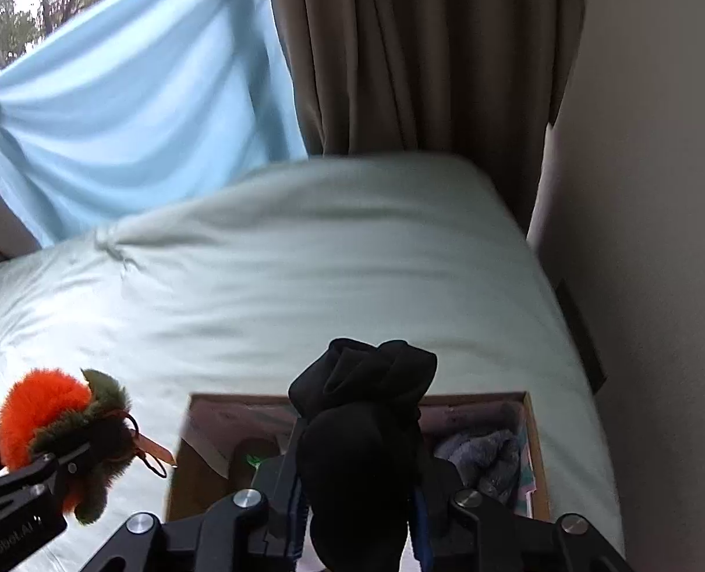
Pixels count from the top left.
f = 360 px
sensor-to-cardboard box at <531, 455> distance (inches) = 9.2
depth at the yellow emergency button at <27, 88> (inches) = No yellow emergency button visible
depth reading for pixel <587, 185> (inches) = 21.5
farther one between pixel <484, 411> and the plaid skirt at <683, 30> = Not visible
